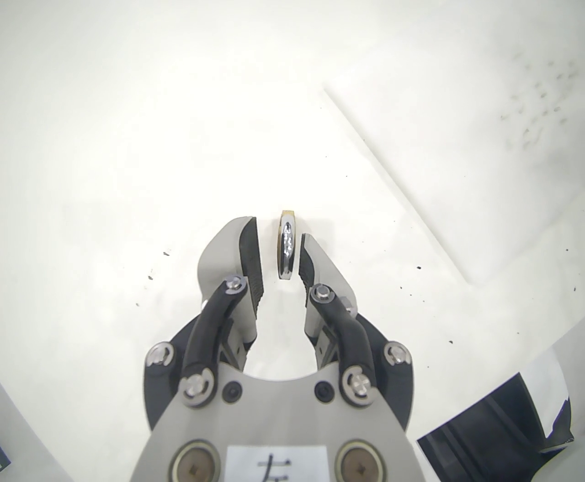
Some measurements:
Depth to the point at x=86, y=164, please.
around 16.4 cm
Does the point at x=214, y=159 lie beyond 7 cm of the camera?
yep
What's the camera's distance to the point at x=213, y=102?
around 16.2 cm
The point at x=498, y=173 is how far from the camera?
around 16.4 cm
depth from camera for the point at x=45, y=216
around 16.7 cm
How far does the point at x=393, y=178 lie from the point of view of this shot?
around 16.6 cm
